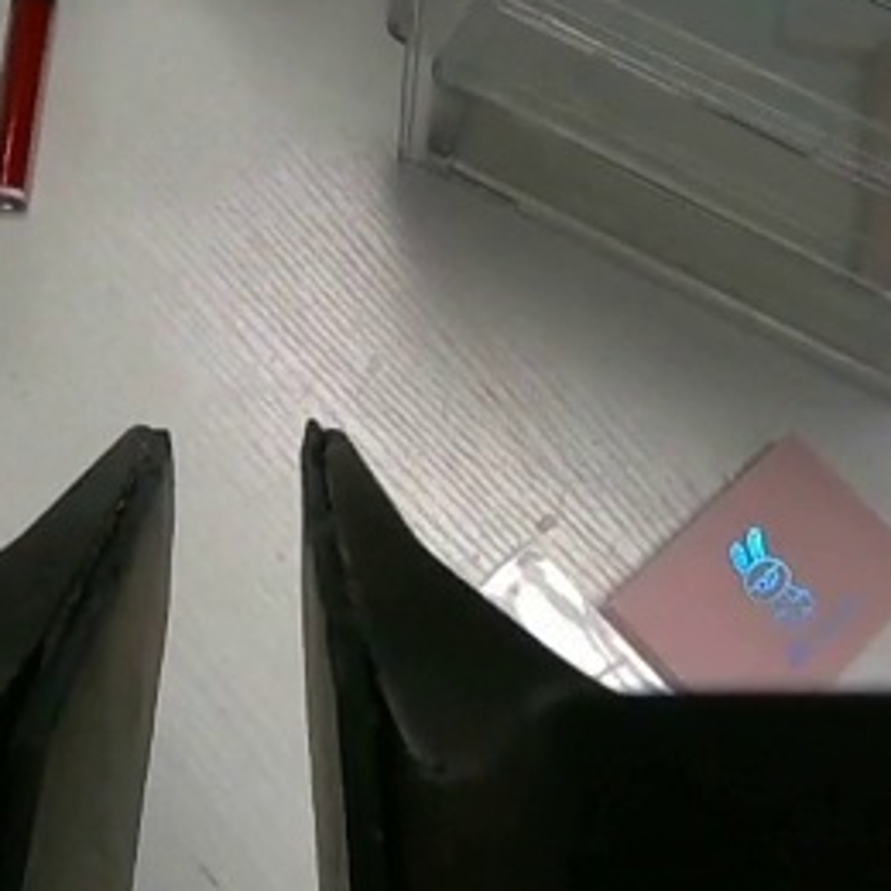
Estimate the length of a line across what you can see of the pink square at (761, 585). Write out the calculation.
Actual span ≈ 5.5 cm
Opposite edges: (694, 518), (845, 668)
Span in the image = √((845 - 694)² + (668 - 518)²) = 213 px
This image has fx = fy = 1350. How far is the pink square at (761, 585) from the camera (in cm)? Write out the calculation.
Depth = focal length × actual span / span in the image = 1350 × 5.5 / 213 = 34.9 cm
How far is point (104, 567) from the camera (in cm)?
10.2
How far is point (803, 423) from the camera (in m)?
0.377
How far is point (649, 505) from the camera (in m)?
0.373
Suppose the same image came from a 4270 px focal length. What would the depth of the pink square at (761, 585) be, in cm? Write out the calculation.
Depth = focal length × actual span / span in the image = 4270 × 5.5 / 213 = 110.3 cm
